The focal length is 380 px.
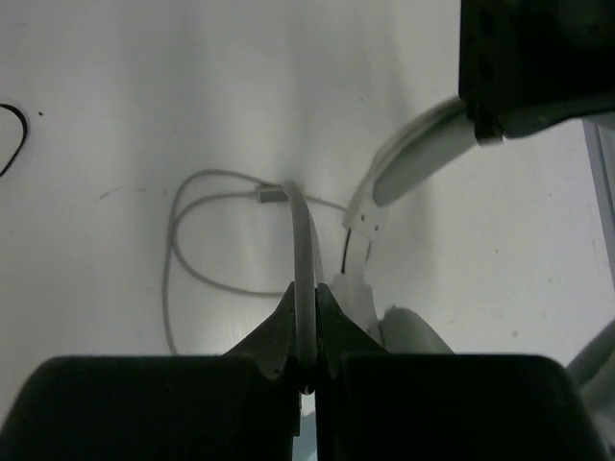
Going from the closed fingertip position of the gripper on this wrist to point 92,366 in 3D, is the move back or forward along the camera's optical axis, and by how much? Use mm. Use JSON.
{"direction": "back", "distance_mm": 115}

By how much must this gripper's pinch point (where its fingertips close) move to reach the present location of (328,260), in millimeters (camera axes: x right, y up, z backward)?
(18, -5, -244)

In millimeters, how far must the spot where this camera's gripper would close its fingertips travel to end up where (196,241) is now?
244

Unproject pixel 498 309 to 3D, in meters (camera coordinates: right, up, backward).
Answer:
(0.215, -0.089, -0.434)

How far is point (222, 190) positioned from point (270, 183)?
0.049m

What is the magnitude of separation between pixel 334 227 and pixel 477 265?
17.5 cm

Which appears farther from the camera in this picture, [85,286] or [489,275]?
[489,275]

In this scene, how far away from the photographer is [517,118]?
0.134 meters

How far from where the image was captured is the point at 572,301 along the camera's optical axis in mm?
459

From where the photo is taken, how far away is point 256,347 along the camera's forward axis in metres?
0.084

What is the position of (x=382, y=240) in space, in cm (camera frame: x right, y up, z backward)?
(7.6, -0.8, -40.9)

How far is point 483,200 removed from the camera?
1.454 ft

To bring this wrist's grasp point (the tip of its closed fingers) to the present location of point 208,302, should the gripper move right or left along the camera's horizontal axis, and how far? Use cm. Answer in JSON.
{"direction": "left", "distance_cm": 9.8}

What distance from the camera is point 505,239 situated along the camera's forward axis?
44.5 cm

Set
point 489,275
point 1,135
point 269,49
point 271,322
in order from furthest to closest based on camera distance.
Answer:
point 489,275 → point 269,49 → point 1,135 → point 271,322

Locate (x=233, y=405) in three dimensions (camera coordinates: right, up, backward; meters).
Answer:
(-0.007, -0.015, -0.032)

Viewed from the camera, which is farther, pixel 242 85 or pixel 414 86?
pixel 414 86

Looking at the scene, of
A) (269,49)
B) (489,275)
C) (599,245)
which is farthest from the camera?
(599,245)

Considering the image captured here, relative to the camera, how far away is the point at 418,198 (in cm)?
42.4

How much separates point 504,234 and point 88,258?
0.445 m

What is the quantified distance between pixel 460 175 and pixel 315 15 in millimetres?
244

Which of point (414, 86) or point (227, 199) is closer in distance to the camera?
point (227, 199)

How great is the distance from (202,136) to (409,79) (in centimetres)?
24.5

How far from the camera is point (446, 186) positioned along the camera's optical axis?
433 millimetres

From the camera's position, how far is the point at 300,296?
0.119m

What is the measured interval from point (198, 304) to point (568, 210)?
17.89 inches

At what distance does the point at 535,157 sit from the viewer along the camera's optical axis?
466 mm
